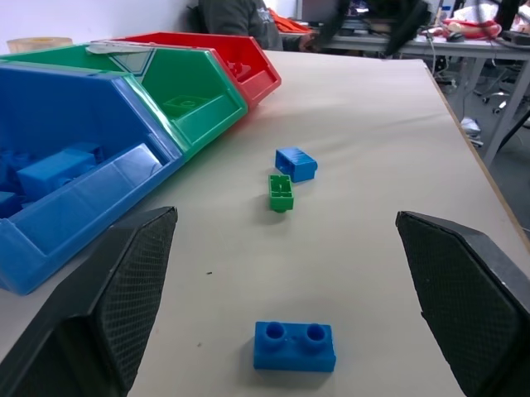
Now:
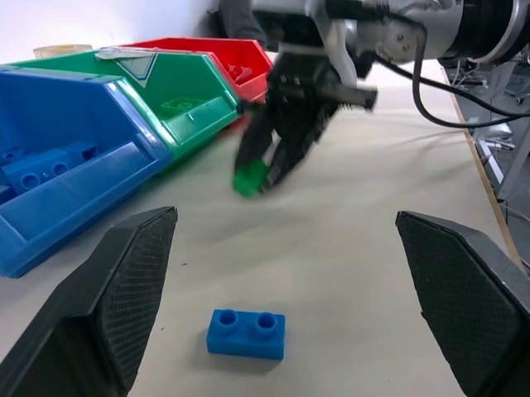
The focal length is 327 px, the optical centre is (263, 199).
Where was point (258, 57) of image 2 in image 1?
[256, 54]
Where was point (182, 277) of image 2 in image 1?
[211, 287]
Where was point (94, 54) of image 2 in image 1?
[85, 48]
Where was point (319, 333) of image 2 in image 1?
[364, 342]
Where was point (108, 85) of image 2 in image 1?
[116, 82]
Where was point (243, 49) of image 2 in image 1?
[240, 45]
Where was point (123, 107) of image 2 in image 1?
[133, 105]
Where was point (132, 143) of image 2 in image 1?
[143, 144]
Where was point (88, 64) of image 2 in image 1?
[78, 59]
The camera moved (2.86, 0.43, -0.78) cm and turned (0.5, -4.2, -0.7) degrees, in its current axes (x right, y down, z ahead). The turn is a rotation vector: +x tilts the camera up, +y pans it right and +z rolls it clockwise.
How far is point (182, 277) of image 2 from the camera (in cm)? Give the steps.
Same point in image 1: (211, 287)
Lens distortion: small
With the camera's turn undone = (211, 287) rotated by (-0.5, 4.2, 0.7) degrees = (234, 289)
Parallax in x = 234 − 182 = 52 px
Pixels from centre = 234 − 263 = -29 px
Depth = (focal length × move right − pixels from centre × move ahead) ÷ parallax = (327 × 2.86 − (-29) × (-0.78)) ÷ 52 = (935.22 − 22.62) ÷ 52 = 912.6 ÷ 52 = 17.6 cm
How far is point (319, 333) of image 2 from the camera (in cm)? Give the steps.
Same point in image 1: (364, 342)
Lens distortion: small
With the camera's turn undone = (364, 342) rotated by (-0.5, 4.2, 0.7) degrees = (390, 351)
Parallax in x = 390 − 319 = 71 px
Pixels from centre = 390 − 263 = 127 px
Depth = (focal length × move right − pixels from centre × move ahead) ÷ parallax = (327 × 2.86 − 127 × (-0.78)) ÷ 71 = (935.22 − (-99.06)) ÷ 71 = 1034.28 ÷ 71 = 14.6 cm
